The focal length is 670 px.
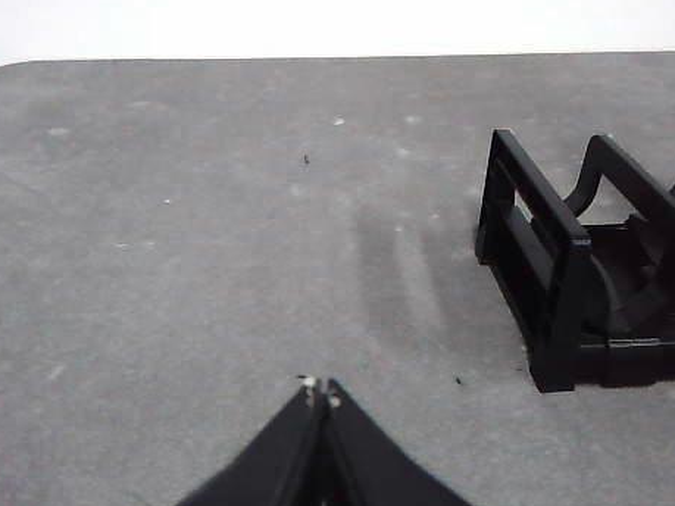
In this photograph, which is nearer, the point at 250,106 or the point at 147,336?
the point at 147,336

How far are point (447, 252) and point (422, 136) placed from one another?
177mm

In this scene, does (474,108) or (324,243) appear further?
(474,108)

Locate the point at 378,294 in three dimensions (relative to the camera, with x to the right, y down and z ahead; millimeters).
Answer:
(22, 22, 357)

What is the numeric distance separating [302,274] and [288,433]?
269 millimetres

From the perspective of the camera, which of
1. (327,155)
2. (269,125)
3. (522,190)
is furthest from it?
(269,125)

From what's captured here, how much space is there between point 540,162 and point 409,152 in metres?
0.097

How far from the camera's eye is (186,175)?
481 millimetres

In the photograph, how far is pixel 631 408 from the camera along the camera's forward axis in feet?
0.945

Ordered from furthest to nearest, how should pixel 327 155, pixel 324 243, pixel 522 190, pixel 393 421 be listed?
pixel 327 155 → pixel 324 243 → pixel 522 190 → pixel 393 421

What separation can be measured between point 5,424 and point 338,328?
15.4 centimetres

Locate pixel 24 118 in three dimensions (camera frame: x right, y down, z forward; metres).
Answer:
(-0.272, -0.117, 0.580)

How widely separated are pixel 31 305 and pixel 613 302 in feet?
0.946

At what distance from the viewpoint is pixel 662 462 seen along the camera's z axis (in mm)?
264

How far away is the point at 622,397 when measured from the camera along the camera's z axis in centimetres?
29.3

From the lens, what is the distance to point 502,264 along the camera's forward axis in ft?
1.188

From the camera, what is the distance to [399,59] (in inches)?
28.56

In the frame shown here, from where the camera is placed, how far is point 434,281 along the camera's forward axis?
0.368m

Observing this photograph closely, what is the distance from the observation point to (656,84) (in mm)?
653

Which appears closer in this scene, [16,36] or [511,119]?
[511,119]

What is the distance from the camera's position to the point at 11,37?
2.324 feet

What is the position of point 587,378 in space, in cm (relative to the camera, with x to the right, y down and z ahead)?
(11.0, 5.6, 29.7)

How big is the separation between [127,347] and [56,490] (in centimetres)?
8.2
